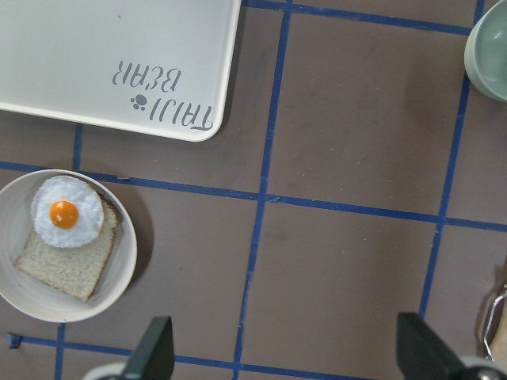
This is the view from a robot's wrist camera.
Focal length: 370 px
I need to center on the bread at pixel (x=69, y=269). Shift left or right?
left
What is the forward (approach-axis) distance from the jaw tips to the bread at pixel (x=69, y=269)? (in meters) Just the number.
0.308
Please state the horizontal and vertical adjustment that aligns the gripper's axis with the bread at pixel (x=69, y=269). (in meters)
0.253 to the left and 0.073 down
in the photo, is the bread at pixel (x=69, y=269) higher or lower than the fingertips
higher
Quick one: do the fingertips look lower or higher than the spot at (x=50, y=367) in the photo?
higher
